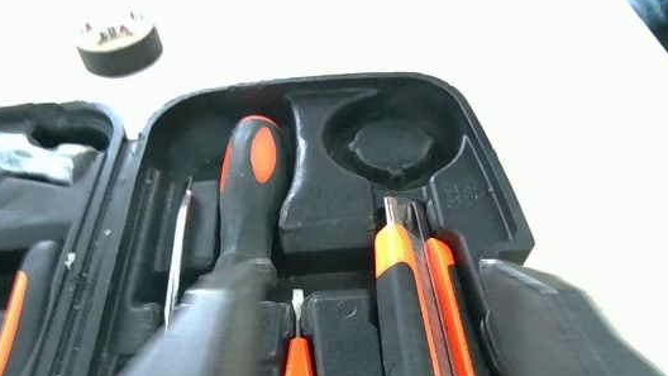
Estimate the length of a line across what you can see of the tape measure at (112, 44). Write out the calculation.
Actual size ≈ 4.7 cm
Edges: (80, 53), (157, 33)
Apparent size = sqrt((157 - 80)^2 + (53 - 33)^2) = 80 px
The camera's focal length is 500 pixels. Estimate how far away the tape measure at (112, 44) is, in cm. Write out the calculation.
Distance = focal length * actual size / apparent size = 500 * 4.7 / 80 = 29.4 cm
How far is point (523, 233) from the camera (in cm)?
16.8
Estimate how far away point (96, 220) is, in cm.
18.6
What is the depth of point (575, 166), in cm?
22.2
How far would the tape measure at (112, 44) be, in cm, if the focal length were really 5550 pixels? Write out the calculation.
Distance = focal length * actual size / apparent size = 5550 * 4.7 / 80 = 326.1 cm
